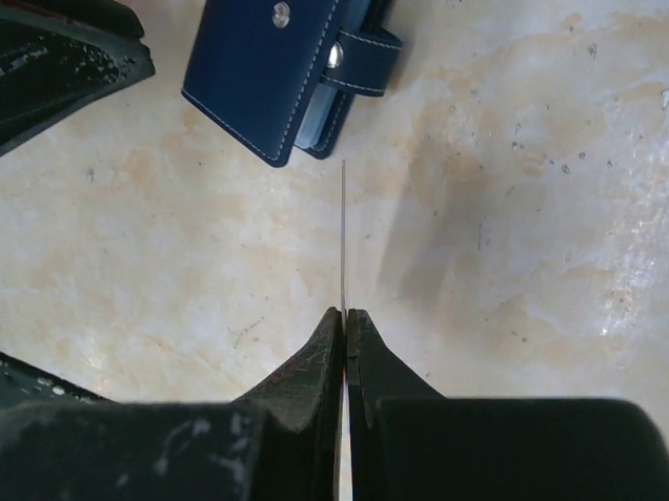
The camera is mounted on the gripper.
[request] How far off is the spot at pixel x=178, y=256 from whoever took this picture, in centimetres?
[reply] 26.7 centimetres
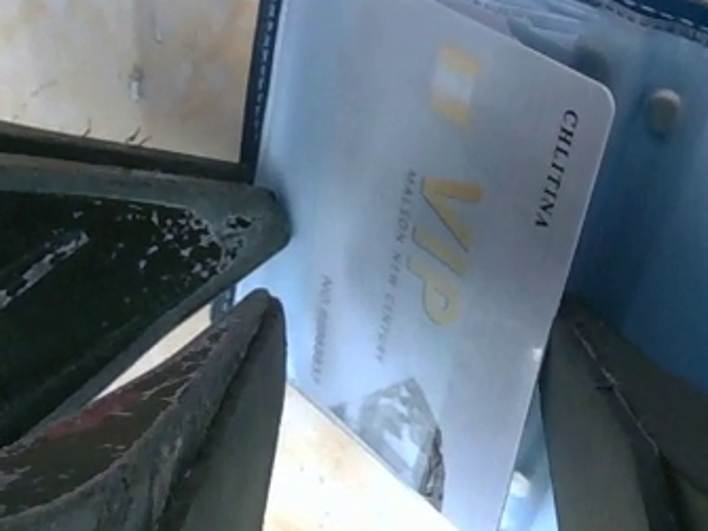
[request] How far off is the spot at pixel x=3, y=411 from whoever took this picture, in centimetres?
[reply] 15.5 centimetres
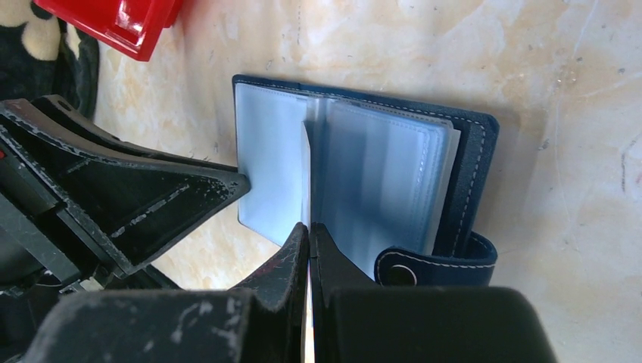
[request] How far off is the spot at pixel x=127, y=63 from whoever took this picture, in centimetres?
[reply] 32.3 centimetres
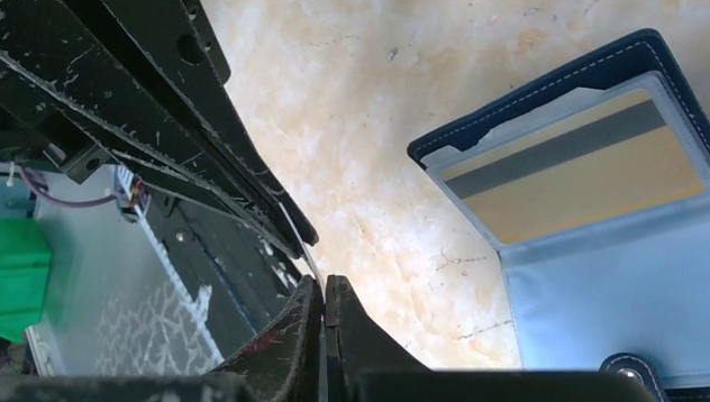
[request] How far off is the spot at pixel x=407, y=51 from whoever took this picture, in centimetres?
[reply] 29.4 centimetres
